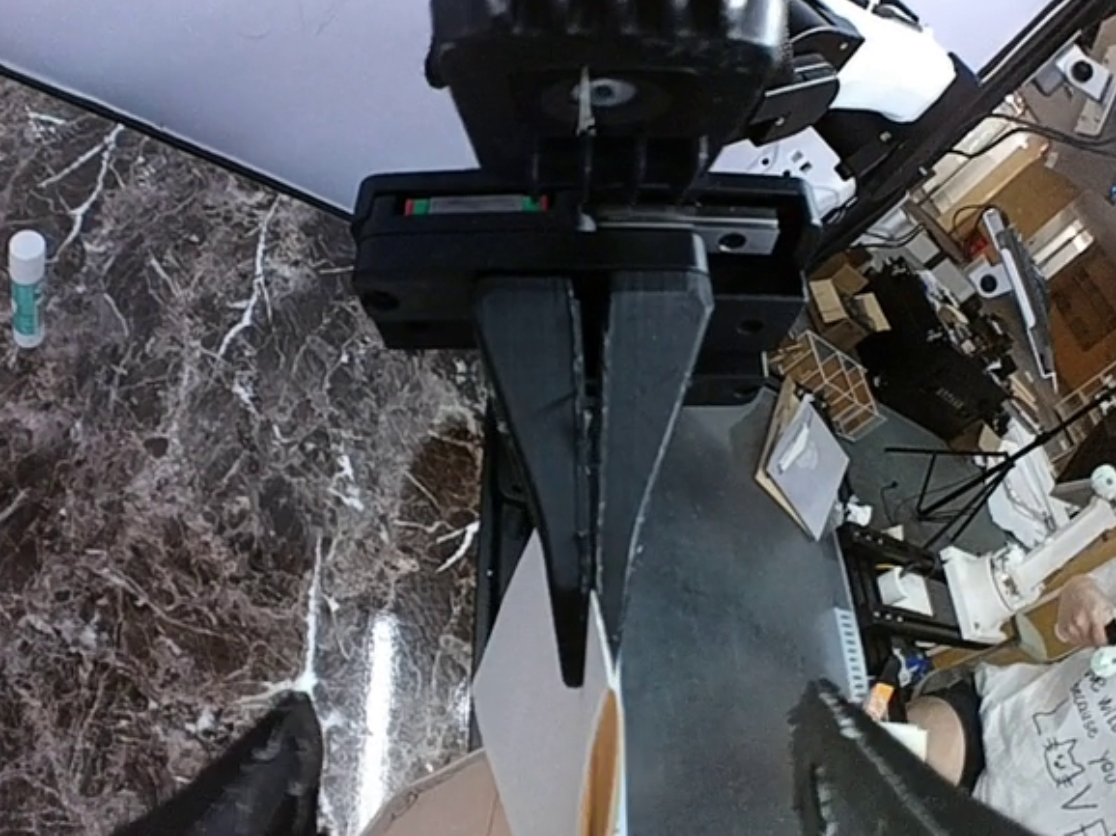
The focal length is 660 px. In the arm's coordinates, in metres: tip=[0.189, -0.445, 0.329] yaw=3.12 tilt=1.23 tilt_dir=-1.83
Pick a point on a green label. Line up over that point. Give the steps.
Green label: at (27, 296)
Going straight down, the gripper lands at: (243, 801)
Gap right in the image ≈ -0.217 m
Gap up in the image ≈ 0.228 m
Image right, in the arm's axes = (cos(yaw), sin(yaw)) = (cos(3.12), sin(3.12)) = (-1.000, 0.022)
Image up, in the arm's axes = (-sin(yaw), cos(yaw)) = (-0.022, -1.000)
Move = gap right × image right + gap up × image up = -0.217 × (-1.000, 0.022) + 0.228 × (-0.022, -1.000) = (0.212, -0.233) m
New position = tip + move = (0.189, -0.445) + (0.212, -0.233) = (0.401, -0.678) m
Length of the move = √(0.212² + (-0.233)²) = 0.315 m
Lined up already (within 0.02 m)? 0.315 ≥ 0.02, so no
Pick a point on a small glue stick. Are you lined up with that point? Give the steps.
Small glue stick: at (27, 248)
Going straight down, the gripper lands at: (243, 801)
Gap right in the image ≈ -0.222 m
Gap up in the image ≈ 0.236 m
Image right, in the arm's axes = (cos(yaw), sin(yaw)) = (cos(3.12), sin(3.12)) = (-1.000, 0.022)
Image up, in the arm's axes = (-sin(yaw), cos(yaw)) = (-0.022, -1.000)
Move = gap right × image right + gap up × image up = -0.222 × (-1.000, 0.022) + 0.236 × (-0.022, -1.000) = (0.217, -0.241) m
New position = tip + move = (0.189, -0.445) + (0.217, -0.241) = (0.406, -0.686) m
Length of the move = √(0.217² + (-0.241)²) = 0.324 m
Lined up (within 0.02 m)? 0.324 ≥ 0.02, so no
